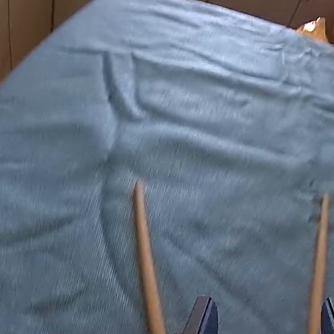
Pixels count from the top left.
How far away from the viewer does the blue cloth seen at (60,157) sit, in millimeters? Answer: 253 mm.
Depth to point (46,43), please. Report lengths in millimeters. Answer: 363 mm.
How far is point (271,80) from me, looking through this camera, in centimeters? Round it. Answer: 38 cm.
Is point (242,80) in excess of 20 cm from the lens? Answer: Yep.
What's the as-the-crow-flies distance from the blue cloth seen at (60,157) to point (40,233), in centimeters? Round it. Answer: 6 cm.
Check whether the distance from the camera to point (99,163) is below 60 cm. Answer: Yep.
